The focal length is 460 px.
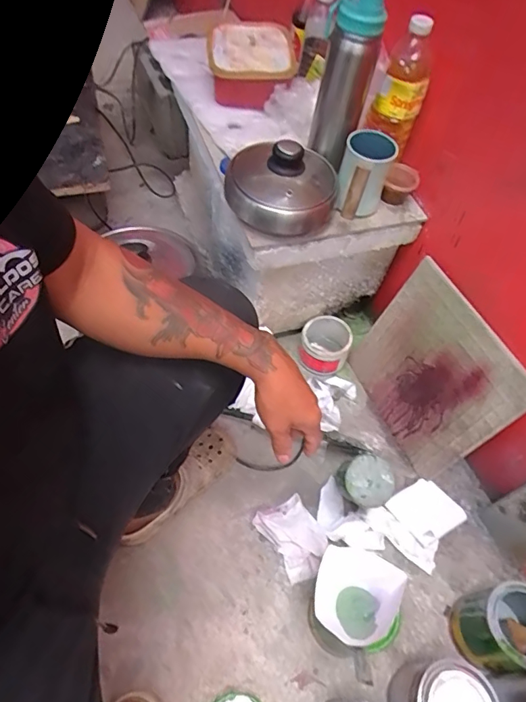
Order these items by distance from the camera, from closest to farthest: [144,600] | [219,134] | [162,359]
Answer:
[162,359]
[144,600]
[219,134]

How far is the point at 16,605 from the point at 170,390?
0.735 feet

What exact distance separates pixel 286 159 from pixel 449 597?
2.434 feet

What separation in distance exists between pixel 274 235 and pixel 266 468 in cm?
41.6

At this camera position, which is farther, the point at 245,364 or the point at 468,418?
the point at 468,418

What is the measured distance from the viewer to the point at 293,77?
78.9 centimetres

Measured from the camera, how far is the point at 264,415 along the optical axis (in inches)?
19.12

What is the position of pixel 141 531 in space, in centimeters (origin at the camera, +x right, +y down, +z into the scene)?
(-19.6, 29.3, 73.9)

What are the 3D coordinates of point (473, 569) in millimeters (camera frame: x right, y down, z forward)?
(352, 364, 763)

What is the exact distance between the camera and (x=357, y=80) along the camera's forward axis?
0.644 meters

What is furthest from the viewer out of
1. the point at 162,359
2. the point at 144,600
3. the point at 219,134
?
the point at 219,134

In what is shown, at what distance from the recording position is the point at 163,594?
718 mm

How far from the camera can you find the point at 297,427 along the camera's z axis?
1.682ft

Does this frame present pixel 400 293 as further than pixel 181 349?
Yes

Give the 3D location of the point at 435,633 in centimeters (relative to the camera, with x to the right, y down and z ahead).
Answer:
(27.1, 44.4, 71.9)

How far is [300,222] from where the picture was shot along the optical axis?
696 mm

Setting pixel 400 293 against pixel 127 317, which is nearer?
pixel 127 317

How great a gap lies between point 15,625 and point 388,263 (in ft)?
2.620

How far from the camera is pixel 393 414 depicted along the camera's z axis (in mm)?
898

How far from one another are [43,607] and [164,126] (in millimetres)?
1271

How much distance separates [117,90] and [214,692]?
1.598 metres

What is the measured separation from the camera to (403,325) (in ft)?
2.732

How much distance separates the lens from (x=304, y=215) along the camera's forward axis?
0.692 metres
